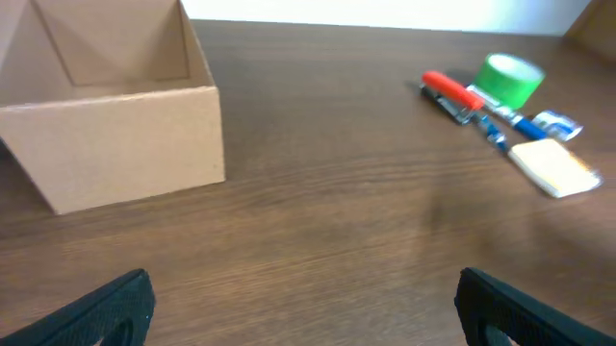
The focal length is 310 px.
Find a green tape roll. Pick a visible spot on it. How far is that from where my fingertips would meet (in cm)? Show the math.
Where the fingertips would meet: pixel (305, 283), depth ≈ 9.5 cm
Green tape roll: pixel (510, 78), depth ≈ 46.7 cm
Ahead = object depth - fingertip depth = 46.7 - 9.5 = 37.2 cm
Right of the fingertips ≈ 30.5 cm
Down from the fingertips ≈ -17.8 cm
Distance = sqrt(ahead^2 + right^2 + down^2) = sqrt(37.2^2 + 30.5^2 + (-17.8)^2) = 51.3 cm
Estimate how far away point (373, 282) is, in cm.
25.1
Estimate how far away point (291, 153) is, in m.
0.341
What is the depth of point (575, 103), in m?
0.555
